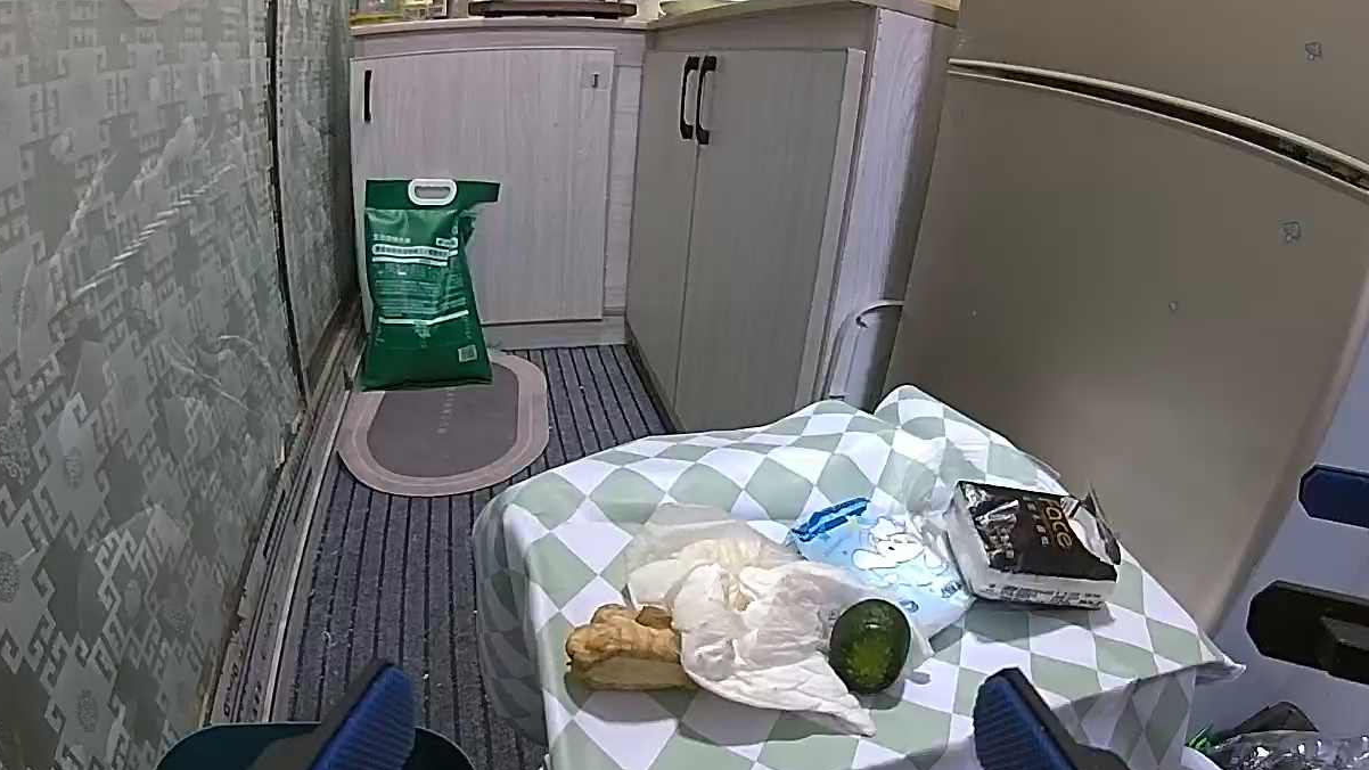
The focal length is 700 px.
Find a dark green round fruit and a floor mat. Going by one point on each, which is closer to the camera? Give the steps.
Dark green round fruit: pixel (868, 647), depth: about 22.9 cm
Floor mat: pixel (444, 436), depth: about 117.8 cm
Compare the depths: 22.9 < 117.8
Answer: dark green round fruit
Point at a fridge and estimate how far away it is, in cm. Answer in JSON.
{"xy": [1150, 174], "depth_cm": 32.7}
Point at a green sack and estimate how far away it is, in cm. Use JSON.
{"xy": [421, 288], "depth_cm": 125.6}
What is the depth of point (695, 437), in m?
0.406
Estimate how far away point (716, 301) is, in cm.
94.7
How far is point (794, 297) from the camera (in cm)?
70.6
